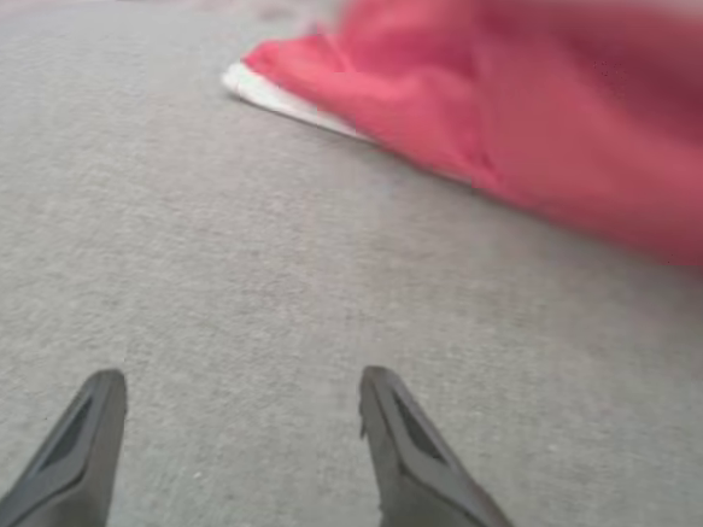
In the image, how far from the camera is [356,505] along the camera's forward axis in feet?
0.471

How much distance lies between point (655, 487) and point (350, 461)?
0.082 meters

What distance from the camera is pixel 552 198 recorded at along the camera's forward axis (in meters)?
0.241

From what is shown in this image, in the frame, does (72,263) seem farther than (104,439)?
Yes

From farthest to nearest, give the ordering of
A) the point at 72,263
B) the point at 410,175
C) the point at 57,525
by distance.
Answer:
the point at 410,175
the point at 72,263
the point at 57,525

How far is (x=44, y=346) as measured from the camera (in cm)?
15.8

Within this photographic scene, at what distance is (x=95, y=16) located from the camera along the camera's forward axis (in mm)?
407

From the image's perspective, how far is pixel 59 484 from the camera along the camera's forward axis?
70 mm

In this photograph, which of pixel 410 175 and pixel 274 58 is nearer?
pixel 410 175

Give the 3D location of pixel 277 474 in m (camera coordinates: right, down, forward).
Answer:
(-0.018, 0.054, 0.145)

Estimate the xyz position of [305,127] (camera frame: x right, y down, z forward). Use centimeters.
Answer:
(-2.2, -6.3, 28.4)

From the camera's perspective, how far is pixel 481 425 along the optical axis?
0.169 m

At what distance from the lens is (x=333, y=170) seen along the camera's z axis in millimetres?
254

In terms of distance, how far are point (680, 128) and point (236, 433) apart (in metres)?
0.173

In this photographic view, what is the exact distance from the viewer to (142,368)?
0.159 metres

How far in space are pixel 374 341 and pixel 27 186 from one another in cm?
14.2

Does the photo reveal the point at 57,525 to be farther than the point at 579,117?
No

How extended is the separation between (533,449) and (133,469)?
0.108 m

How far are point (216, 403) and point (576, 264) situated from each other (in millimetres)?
145

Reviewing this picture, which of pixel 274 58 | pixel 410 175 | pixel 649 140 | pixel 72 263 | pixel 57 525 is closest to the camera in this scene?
pixel 57 525

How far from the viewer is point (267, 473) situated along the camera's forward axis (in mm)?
145

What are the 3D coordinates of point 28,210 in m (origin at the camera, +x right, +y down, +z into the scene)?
(-0.116, -0.020, 0.200)

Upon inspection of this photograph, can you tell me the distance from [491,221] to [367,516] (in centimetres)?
13.8
